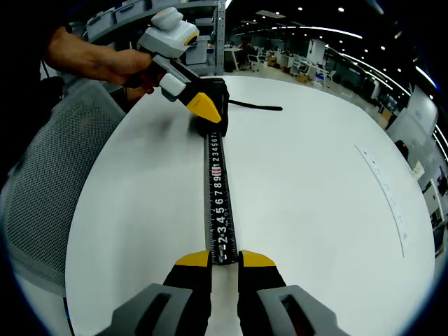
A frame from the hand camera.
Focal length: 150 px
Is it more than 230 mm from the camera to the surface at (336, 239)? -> nope
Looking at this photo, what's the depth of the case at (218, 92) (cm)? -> 19.0 cm from the camera.
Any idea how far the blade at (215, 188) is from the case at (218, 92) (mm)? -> About 138 mm apart.
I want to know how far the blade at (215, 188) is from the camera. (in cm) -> Looks like 16.1 cm.
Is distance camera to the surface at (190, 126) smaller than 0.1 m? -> nope
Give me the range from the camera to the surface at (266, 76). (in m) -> Maybe 2.851 m.
